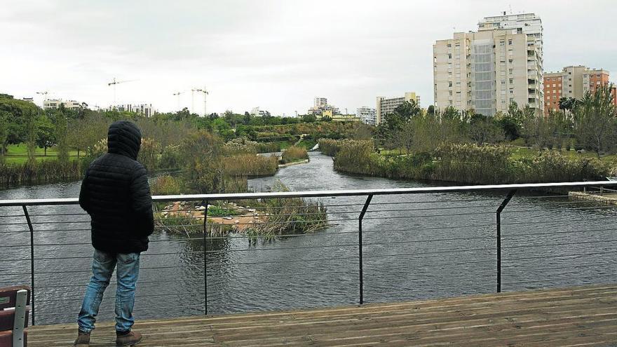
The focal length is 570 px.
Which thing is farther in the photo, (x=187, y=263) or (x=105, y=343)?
(x=187, y=263)

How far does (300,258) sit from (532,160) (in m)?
22.9

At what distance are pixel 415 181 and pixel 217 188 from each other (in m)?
14.9

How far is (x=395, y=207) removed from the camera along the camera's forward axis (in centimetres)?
1962

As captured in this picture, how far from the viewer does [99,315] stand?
965cm

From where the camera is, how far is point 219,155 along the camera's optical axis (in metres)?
27.9

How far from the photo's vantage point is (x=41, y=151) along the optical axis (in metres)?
47.3

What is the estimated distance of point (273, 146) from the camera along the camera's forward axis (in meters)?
68.4

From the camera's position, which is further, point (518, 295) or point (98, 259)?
point (518, 295)

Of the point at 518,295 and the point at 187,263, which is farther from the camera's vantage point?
the point at 187,263

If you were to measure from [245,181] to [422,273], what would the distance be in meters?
16.1

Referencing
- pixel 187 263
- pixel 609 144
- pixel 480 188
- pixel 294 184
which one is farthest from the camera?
pixel 609 144

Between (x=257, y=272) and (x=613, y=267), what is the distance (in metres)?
7.89

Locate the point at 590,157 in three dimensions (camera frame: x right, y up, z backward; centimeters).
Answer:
(1833, 105, -3709)

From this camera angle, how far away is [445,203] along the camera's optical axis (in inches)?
799

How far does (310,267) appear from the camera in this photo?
40.7 feet

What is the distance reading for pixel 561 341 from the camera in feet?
11.8

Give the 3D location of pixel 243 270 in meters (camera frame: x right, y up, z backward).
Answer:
(-1.41, -2.10, -12.41)

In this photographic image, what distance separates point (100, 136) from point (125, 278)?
44116 millimetres

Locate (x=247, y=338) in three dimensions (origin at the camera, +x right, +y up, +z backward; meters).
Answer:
(-0.41, -1.10, -3.82)

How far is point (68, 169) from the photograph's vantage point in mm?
36094

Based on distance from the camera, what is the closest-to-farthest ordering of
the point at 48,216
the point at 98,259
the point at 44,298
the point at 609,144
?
the point at 98,259, the point at 44,298, the point at 48,216, the point at 609,144

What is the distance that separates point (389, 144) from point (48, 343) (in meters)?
53.3
